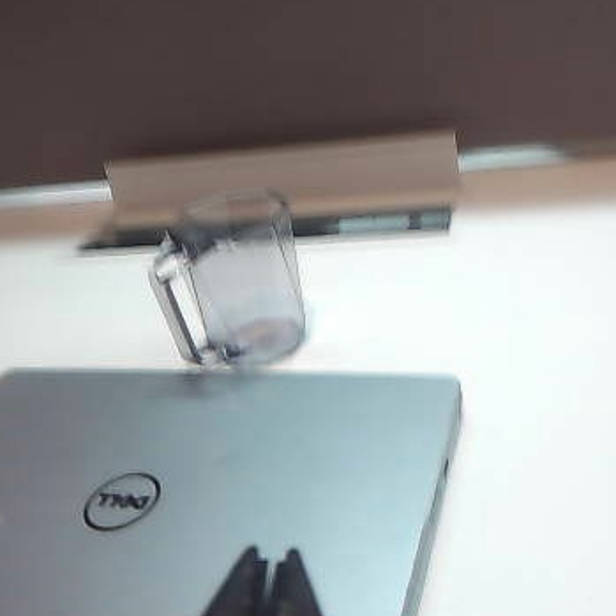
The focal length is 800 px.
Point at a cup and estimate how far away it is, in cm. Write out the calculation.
Location: (230, 246)
Edges: (153, 291), (297, 271)
Span in the image = √((297 - 153)² + (291 - 271)²) = 145 px
Actual span ≈ 9.4 cm
Distance from the camera = focal length · actual span / span in the image = 800 · 9.4 / 145 = 51.9 cm
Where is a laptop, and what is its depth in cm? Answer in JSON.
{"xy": [53, 546], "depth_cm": 40.2}
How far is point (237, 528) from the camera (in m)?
0.390
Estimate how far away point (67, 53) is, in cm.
80.7
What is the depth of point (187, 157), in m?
0.822
